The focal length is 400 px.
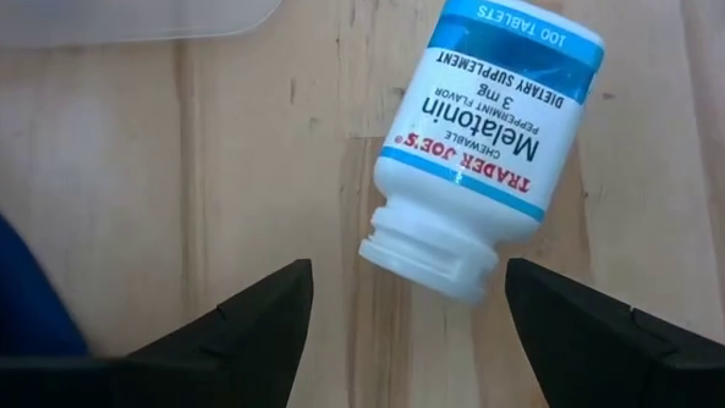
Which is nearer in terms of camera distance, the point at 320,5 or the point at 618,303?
the point at 618,303

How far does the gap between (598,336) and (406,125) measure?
66mm

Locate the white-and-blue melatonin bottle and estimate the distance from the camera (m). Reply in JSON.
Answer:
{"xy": [481, 147], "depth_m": 0.102}

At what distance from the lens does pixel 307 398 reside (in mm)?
135

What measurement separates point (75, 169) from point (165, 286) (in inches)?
2.18

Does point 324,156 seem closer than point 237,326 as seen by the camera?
No

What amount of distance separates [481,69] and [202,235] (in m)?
0.107

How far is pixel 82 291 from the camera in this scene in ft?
0.467

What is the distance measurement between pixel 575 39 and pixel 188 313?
147mm

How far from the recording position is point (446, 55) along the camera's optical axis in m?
0.106

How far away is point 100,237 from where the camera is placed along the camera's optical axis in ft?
0.473

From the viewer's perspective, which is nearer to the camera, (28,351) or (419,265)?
(419,265)

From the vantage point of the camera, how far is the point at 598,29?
0.142 metres

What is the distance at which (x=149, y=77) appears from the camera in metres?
0.149

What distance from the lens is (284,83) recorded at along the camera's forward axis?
14.6 cm

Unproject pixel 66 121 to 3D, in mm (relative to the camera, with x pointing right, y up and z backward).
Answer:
(-110, 31, -149)

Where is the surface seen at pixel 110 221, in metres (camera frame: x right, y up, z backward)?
(-0.090, -0.006, -0.144)

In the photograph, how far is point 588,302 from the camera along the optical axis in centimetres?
7.5
